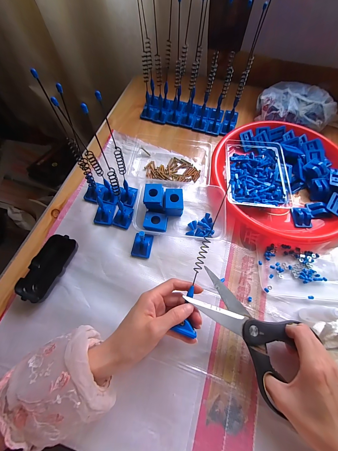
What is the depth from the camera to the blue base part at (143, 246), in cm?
35.8
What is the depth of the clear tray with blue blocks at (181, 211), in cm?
39.5
